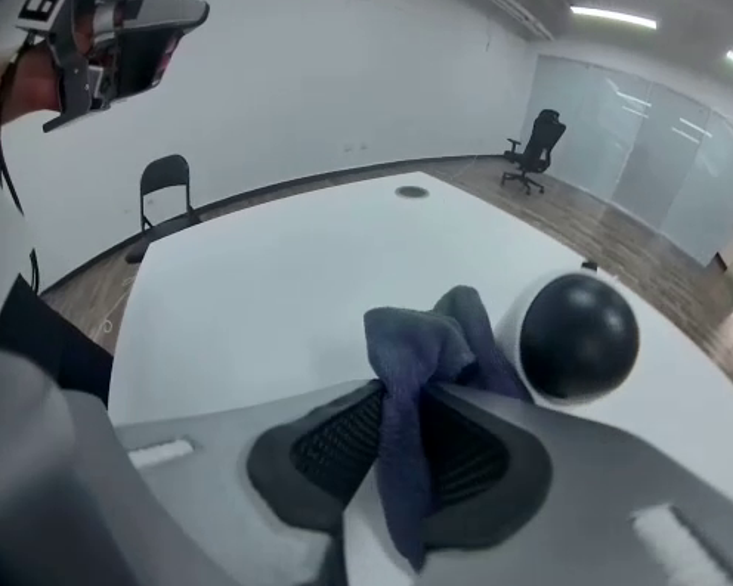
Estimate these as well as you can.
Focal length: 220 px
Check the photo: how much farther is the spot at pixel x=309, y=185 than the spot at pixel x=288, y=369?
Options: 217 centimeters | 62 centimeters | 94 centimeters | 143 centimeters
217 centimeters
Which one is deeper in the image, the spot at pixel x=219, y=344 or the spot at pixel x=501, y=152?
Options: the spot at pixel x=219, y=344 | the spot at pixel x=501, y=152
the spot at pixel x=501, y=152
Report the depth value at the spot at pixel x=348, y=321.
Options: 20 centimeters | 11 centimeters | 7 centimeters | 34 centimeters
20 centimeters
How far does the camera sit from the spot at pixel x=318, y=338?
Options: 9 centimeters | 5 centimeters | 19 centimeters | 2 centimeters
19 centimeters
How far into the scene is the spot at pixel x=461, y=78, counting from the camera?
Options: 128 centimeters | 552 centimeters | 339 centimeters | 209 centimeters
209 centimeters
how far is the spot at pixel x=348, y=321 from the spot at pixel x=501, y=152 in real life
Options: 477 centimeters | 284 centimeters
477 centimeters
